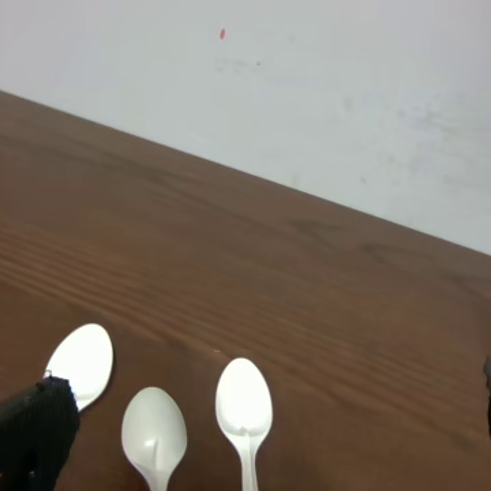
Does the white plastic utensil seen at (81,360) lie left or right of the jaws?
Left.
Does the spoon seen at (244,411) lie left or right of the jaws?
Left.
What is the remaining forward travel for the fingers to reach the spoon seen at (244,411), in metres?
0.136 metres.
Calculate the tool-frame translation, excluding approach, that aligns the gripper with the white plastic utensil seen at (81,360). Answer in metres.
0.123 metres to the left, then 0.115 metres down.
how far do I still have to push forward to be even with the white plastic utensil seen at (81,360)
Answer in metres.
0.146 metres.
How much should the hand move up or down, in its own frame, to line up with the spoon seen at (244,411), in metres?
0.146 metres down.
